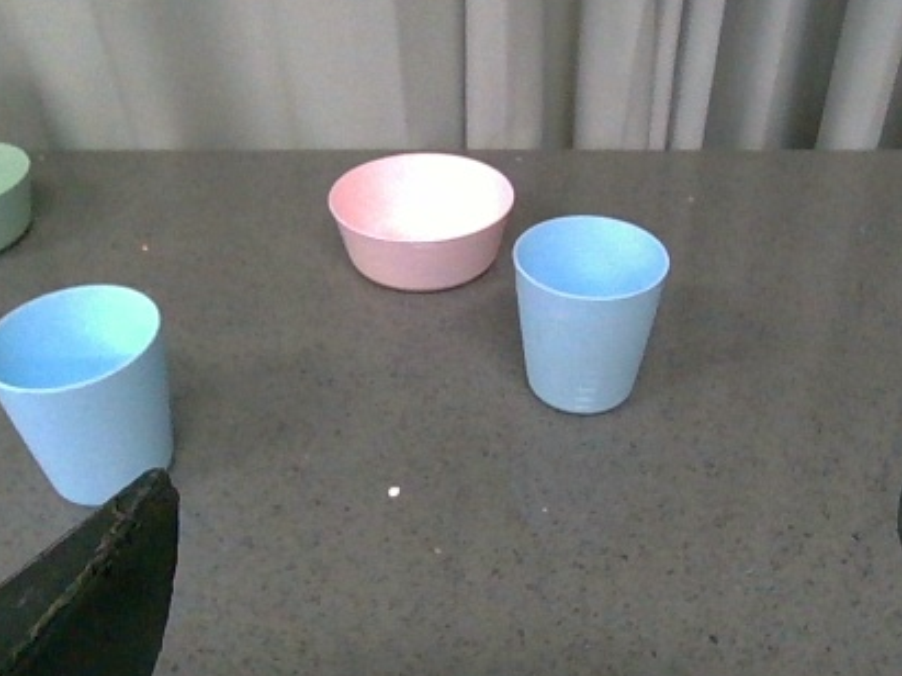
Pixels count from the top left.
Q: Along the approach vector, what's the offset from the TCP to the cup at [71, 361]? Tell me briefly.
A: Something like 10.7 in.
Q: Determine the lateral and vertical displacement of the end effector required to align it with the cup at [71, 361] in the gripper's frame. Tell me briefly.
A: Go 7.8 in left and 6.7 in down.
